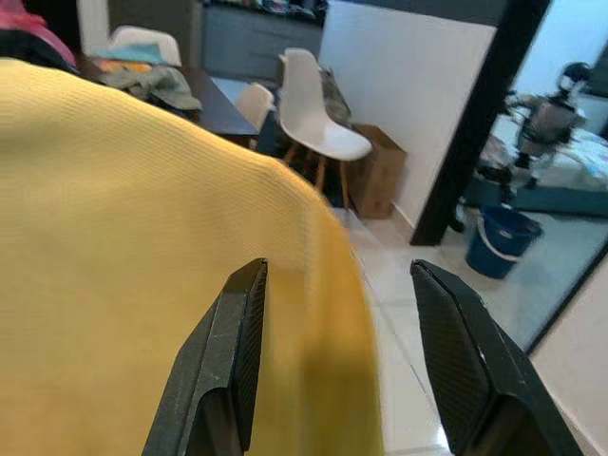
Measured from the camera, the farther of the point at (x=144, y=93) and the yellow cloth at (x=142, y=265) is the point at (x=144, y=93).
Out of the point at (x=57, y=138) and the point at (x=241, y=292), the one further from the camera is the point at (x=57, y=138).
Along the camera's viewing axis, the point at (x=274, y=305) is 0.105m out.
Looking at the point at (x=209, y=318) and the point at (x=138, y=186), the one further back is the point at (x=138, y=186).
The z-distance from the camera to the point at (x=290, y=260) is 0.101m.
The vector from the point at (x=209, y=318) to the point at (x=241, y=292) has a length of 0.010m.
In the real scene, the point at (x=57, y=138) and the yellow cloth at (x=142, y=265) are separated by 0.043m, point to point.
